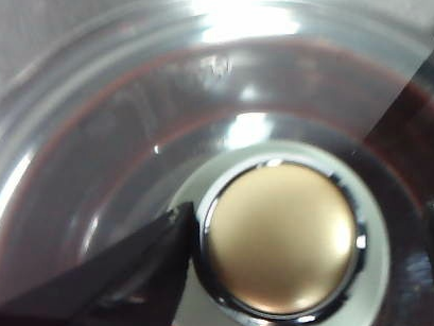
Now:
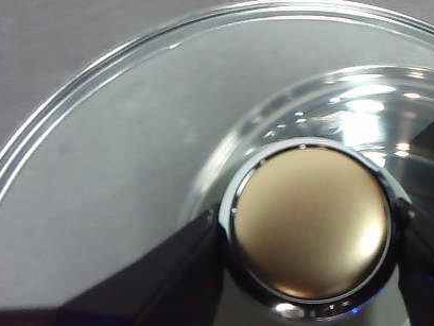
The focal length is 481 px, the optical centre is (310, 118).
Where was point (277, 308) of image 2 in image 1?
moved
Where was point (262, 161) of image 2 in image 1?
moved
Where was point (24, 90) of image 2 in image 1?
out of view
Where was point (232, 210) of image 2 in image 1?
moved
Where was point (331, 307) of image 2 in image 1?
moved
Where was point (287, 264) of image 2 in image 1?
moved
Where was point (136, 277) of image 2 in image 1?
on the gripper
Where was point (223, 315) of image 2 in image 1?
moved
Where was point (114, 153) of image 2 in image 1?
out of view
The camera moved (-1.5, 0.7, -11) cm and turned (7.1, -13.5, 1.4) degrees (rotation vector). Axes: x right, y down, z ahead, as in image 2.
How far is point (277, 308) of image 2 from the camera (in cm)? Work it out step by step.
Match in image 1: it moved, so can't triangulate
Depth by eye ≈ 10.1 cm
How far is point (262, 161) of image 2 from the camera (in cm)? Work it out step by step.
Match in image 1: it moved, so can't triangulate
Depth by eye ≈ 11.3 cm
